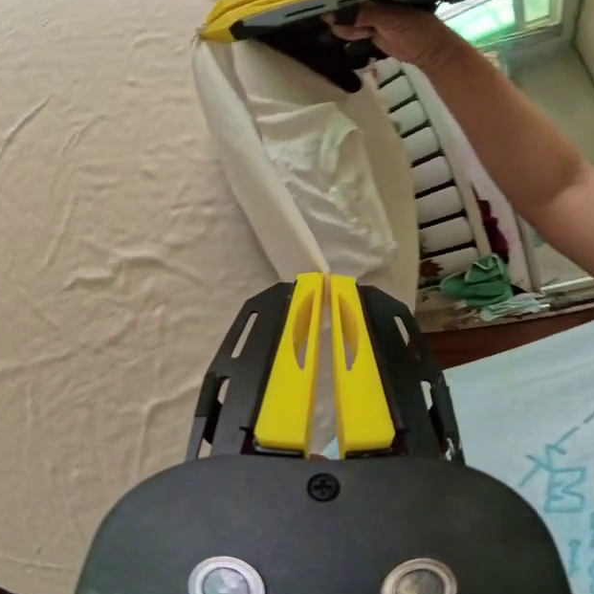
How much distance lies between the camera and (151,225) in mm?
246

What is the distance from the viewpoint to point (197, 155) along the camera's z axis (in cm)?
28.7

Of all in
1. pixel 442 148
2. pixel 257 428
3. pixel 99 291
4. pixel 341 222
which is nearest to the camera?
pixel 257 428

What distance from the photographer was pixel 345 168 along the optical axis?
1.420 ft

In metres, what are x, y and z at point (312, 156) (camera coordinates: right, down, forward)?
(0.021, -0.225, 0.398)

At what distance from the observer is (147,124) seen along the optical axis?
24.5cm

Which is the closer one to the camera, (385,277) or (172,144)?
(172,144)

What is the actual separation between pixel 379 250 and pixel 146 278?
1.279ft

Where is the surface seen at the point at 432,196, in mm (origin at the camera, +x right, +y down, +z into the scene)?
(595, -442, 1043)

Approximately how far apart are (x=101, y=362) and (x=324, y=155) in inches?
16.40

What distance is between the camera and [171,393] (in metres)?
0.241

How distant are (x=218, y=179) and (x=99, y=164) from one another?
14.1 cm

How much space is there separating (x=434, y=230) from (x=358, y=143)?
829mm

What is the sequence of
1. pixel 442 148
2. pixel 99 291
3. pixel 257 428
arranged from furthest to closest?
pixel 442 148 > pixel 99 291 > pixel 257 428

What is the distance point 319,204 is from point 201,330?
261 mm

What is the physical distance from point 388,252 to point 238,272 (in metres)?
0.311

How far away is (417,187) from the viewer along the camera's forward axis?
107.5 centimetres

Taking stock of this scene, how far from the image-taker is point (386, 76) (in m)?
0.926

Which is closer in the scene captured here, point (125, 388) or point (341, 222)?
point (125, 388)

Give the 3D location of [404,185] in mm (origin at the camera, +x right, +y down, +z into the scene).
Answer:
(287, -303, 654)

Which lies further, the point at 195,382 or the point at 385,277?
the point at 385,277

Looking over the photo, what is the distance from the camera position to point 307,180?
39.2 centimetres

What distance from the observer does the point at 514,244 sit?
0.905 meters
